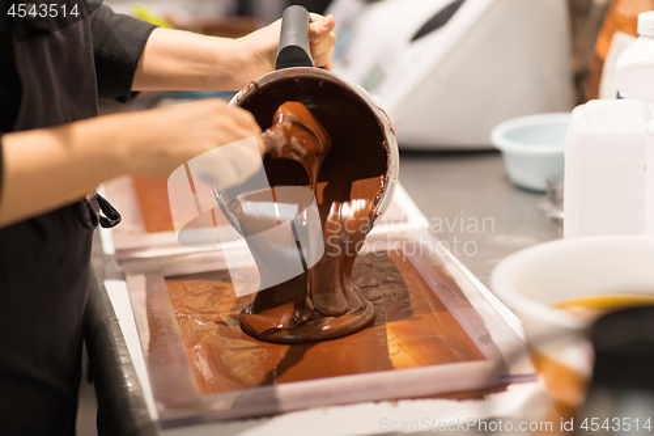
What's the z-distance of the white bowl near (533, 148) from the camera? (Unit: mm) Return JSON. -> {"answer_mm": 1489}
